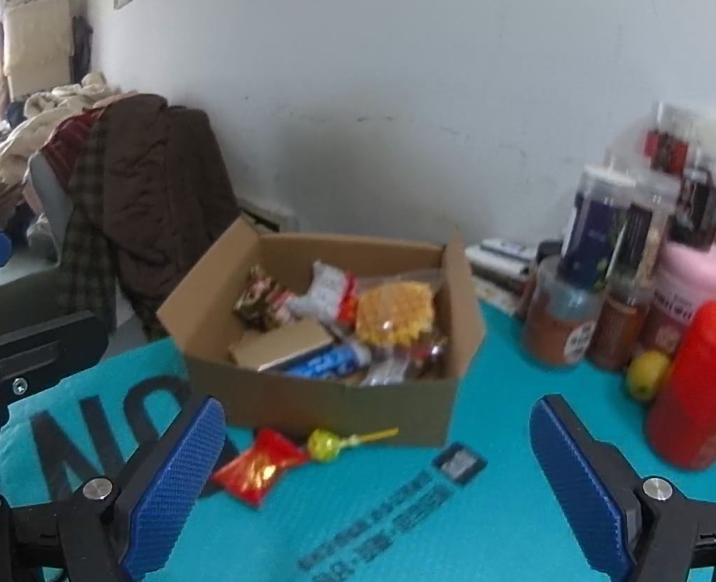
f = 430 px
1. Of the two, the pink jar at <693, 280> and the red canister at <712, 386>, which one is farther back?
The pink jar.
2. Where along the depth axis is the open cardboard box at <316, 400>, counting from the camera?
33.6cm.
3. Along the viewing direction, how far away is the yellow-green lollipop at <325, 444>?
34.4cm.
4. What's the length of the vector from the small red packet at <255, 464> to the pink jar at <693, 280>?
45.7cm.
